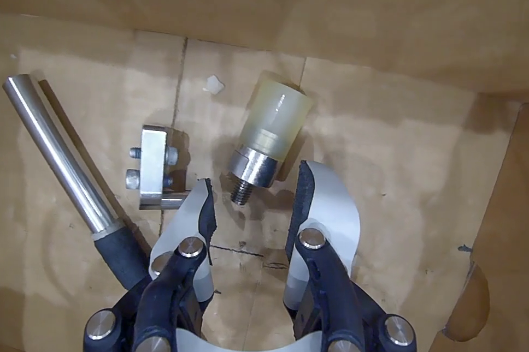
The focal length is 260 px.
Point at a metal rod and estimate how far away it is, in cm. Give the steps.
Position in the image: (37, 115)
Opposite edges: (14, 76), (104, 229)
Size in pixels = √((104 - 14)² + (229 - 76)²) = 178 px
Physical size ≈ 8.6 cm
Depth = focal length × physical size / size in pixels = 260 × 8.6 / 178 = 12.6 cm
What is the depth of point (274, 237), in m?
0.146
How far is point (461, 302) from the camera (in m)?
0.144
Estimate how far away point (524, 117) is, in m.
0.121
